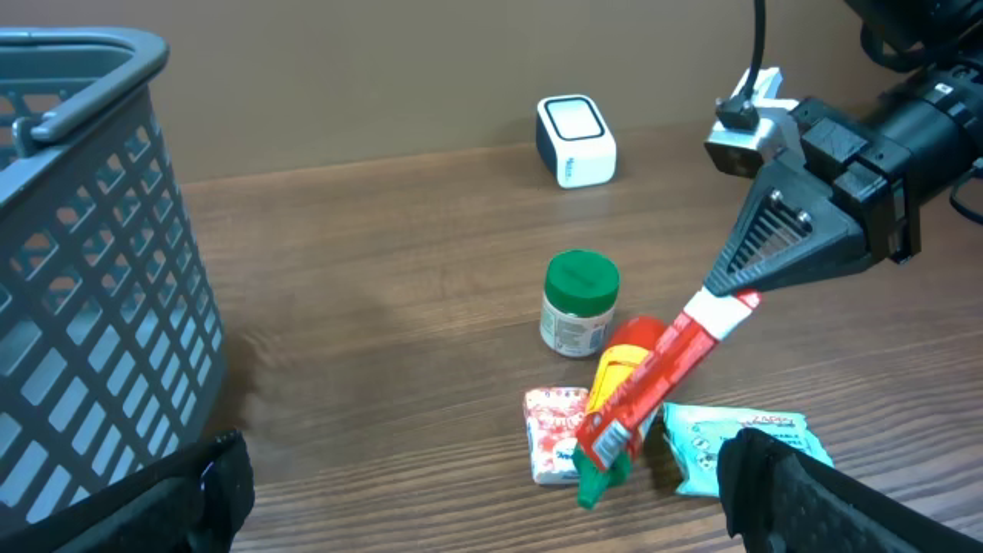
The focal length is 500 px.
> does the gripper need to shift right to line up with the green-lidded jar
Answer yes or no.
yes
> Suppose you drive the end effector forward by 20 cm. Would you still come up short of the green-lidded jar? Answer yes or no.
yes
